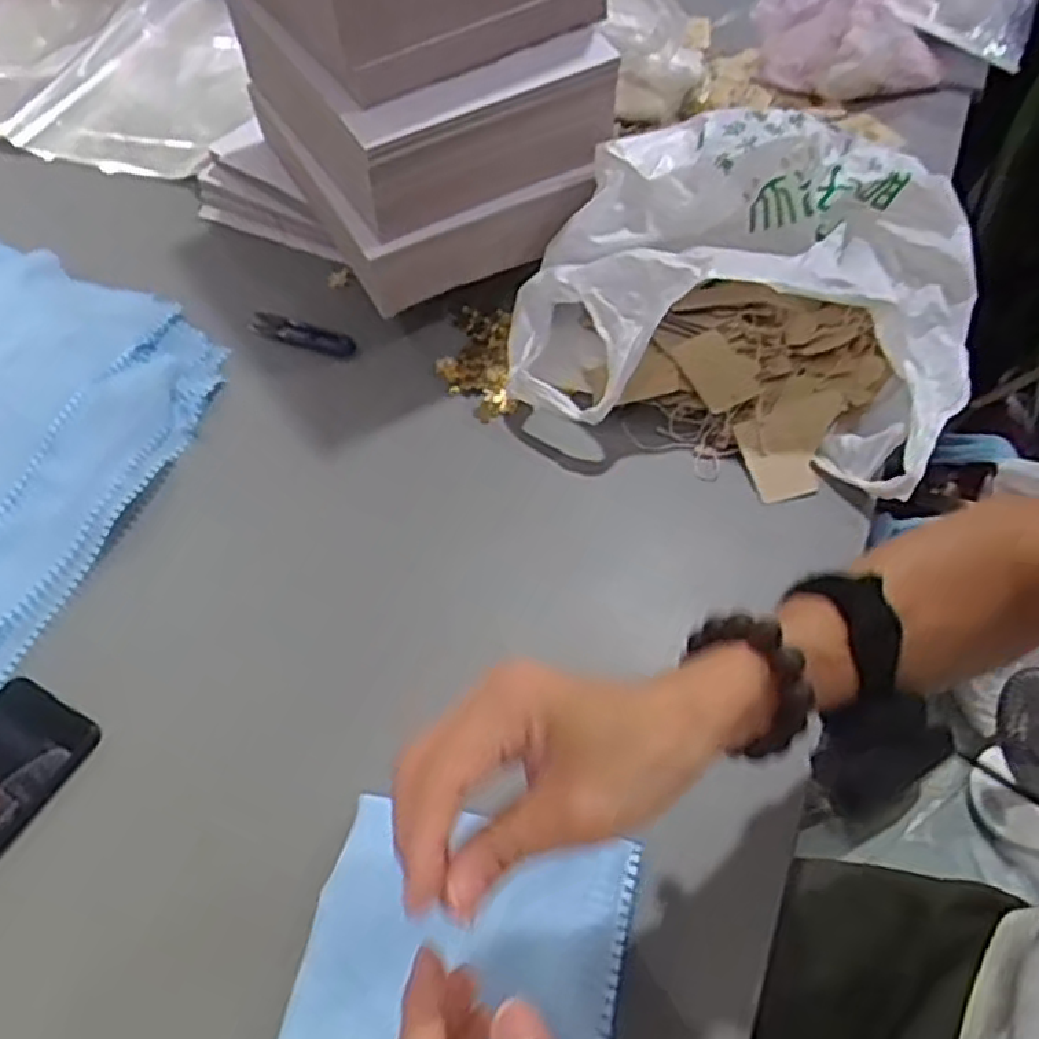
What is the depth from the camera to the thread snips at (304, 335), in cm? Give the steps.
Edges: (252, 321), (356, 350)
Actual size across the view ~ 8.9 cm
Apparent size = sqrt((356 - 252)**2 + (350 - 321)**2) = 108 px
Focal length ~ 950 px
Distance = focal length * actual size / apparent size = 950 * 8.9 / 108 = 78.3 cm
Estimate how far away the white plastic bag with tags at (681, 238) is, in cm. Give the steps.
Edges: (518, 290), (964, 403)
Actual size across the view ~ 33.1 cm
Apparent size = sqrt((964 - 518)**2 + (403 - 290)**2) = 460 px
Distance = focal length * actual size / apparent size = 950 * 33.1 / 460 = 68.4 cm
